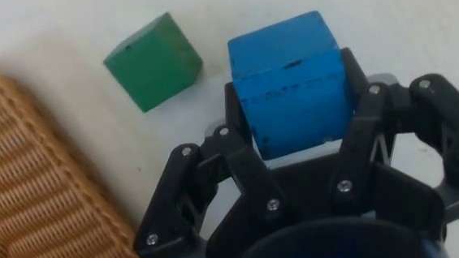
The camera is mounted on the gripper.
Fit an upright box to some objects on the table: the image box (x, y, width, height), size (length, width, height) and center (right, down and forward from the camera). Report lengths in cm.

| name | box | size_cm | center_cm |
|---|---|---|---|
| green cube | [104, 13, 98, 99] | [5.2, 5.1, 4.9] | [-5.6, -5.5, 39.0] |

